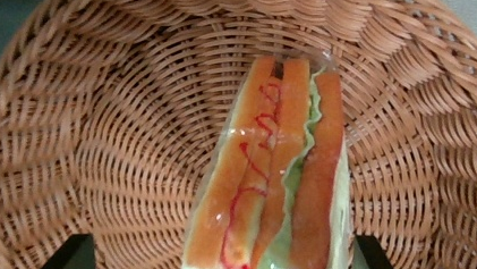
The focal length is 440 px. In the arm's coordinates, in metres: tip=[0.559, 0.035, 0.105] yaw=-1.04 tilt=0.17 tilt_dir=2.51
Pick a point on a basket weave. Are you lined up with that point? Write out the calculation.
Basket weave: at (110, 94)
Going straight down, the gripper lands at: (227, 242)
Error right in the picture: about -0.091 m
Error up in the picture: about 0.033 m
Picture right, in the arm's axes = (cos(yaw), sin(yaw)) = (cos(-1.04), sin(-1.04)) = (0.506, -0.862)
Picture up, in the arm's axes = (-sin(yaw), cos(yaw)) = (0.862, 0.506)
Move = error right * picture right + error up * picture up = -0.091 * (0.506, -0.862) + 0.033 * (0.862, 0.506) = (-0.018, 0.095) m
Goal = tip + move = (0.559, 0.035) + (-0.018, 0.095) = (0.541, 0.130) m
Distance to move = sqrt((-0.018)^2 + 0.095^2) = 0.097 m
Lined up (within 0.02 m)? 0.097 >= 0.02, so no
